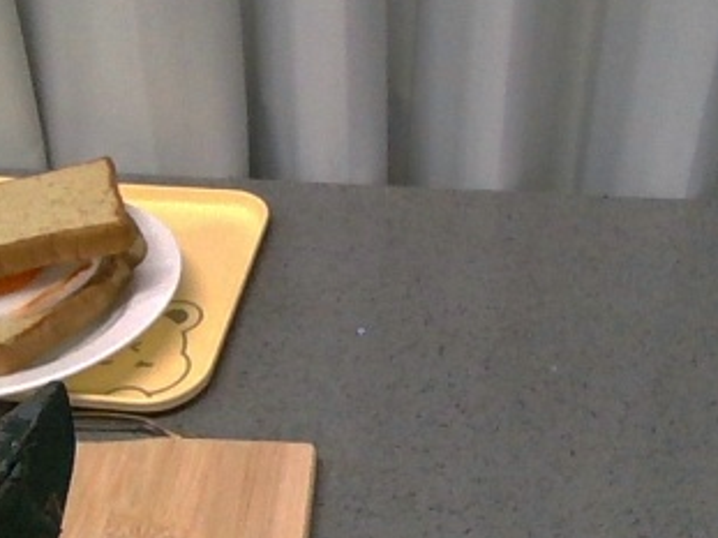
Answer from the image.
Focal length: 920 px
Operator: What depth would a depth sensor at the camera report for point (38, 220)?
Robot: Approx. 52.0 cm
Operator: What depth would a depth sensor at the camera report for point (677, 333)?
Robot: Approx. 57.0 cm
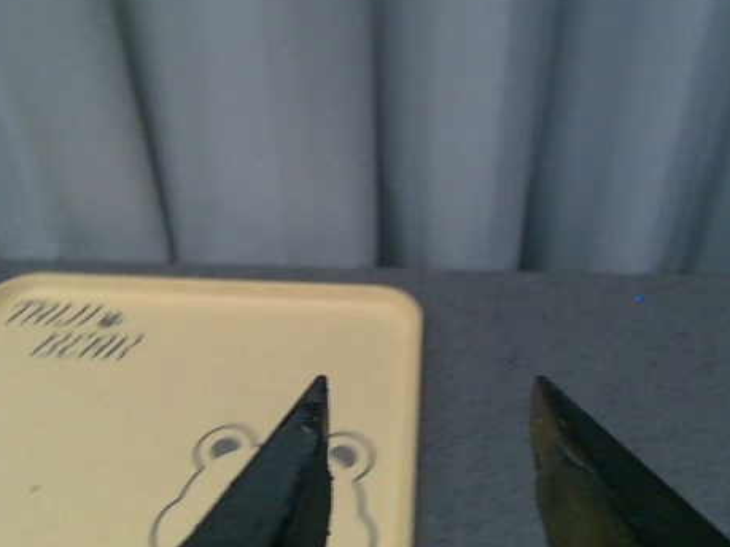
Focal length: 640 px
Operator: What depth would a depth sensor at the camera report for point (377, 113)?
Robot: Approx. 45.5 cm
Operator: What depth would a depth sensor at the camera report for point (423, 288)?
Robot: Approx. 48.4 cm
